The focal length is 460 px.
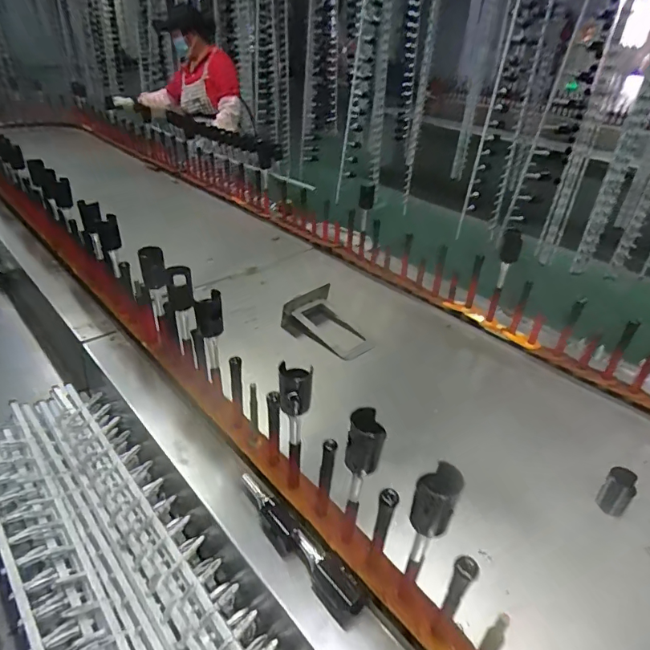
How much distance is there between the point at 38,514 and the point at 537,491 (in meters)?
0.828

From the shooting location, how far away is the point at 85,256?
114.4cm

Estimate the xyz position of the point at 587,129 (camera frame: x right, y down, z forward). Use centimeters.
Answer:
(110.8, -82.4, 192.7)

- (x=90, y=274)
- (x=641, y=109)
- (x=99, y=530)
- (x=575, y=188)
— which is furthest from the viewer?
(x=575, y=188)

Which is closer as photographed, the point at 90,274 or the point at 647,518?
the point at 647,518

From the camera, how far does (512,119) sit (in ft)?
6.880

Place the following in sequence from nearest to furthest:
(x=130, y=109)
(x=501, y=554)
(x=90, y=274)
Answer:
1. (x=501, y=554)
2. (x=90, y=274)
3. (x=130, y=109)

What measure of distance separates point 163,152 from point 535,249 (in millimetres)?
1961

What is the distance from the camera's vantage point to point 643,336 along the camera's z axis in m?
2.276

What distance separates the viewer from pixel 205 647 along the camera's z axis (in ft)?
1.985

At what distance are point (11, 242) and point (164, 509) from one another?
3.421 ft

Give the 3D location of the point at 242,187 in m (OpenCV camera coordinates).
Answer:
(-0.375, -0.627, 2.083)

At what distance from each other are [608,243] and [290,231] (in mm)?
1503

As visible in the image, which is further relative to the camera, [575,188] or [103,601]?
[575,188]

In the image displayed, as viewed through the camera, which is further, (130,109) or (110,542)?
(130,109)

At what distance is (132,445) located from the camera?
2.785 ft

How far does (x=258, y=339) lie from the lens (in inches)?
40.54

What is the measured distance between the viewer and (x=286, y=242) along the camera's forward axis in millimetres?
1470

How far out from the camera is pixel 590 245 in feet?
6.913

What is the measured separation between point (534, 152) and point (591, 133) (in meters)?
0.239

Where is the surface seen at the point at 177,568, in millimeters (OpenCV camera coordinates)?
(-215, 355, 667)

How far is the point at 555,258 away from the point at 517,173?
0.460m

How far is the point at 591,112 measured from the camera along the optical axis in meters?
1.940
